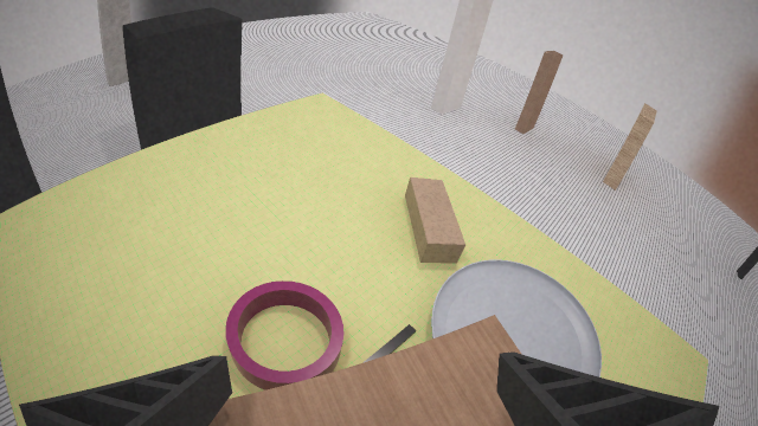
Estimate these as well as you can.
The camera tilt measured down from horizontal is 41°.
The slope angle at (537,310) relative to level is 0°.
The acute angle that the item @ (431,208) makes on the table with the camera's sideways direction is 84°.
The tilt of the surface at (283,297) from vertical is 0°.
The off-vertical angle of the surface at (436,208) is 90°.
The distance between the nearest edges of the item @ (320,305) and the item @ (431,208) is 0.12 m.
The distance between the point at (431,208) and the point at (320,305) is 0.17 m.
